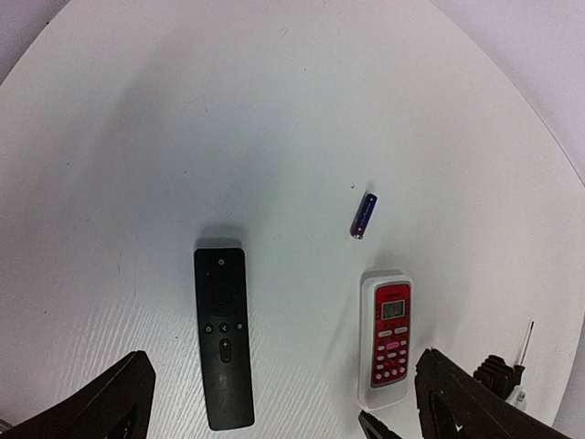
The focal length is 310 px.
Is it a move to the right to line the TCP up with the white remote at x=388, y=339? Yes or no? Yes
Give me the side offset to the black remote at x=224, y=334, measured from the fingertips. In centimeters, please. left: 4.5
Along the direction of approach, how far does the black remote at x=224, y=334 lie ahead of the tips in centimeters? 9.9
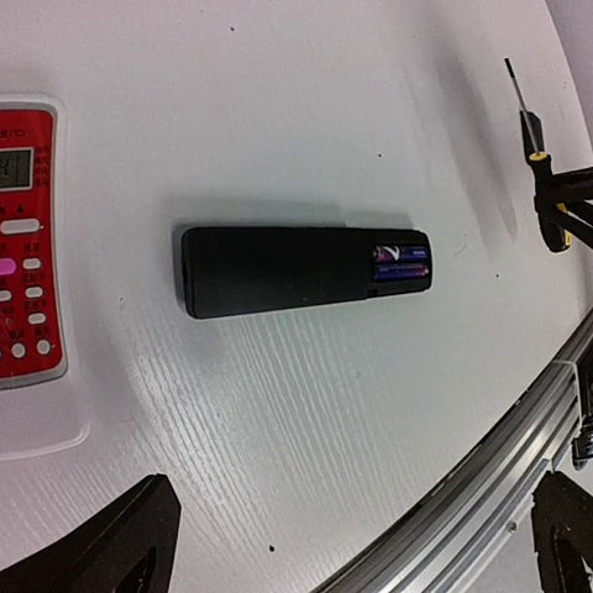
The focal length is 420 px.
Is it a move to the right to line the TCP up with the slim black remote control at x=303, y=271? Yes or no? No
Along the direction of approach, how far does the slim black remote control at x=303, y=271 lie ahead of the tips in centimeters? 11.7
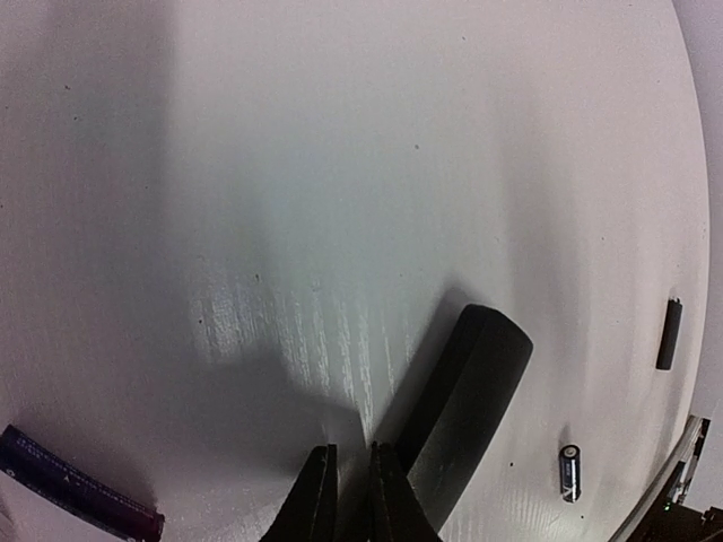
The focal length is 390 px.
Is it a move to the right to line the TCP up with the dark stick at x=669, y=334? Yes or no? Yes
Along the direction of approach, how far does the dark stick at x=669, y=334 lie ahead of the tips in centimeters? 12.6
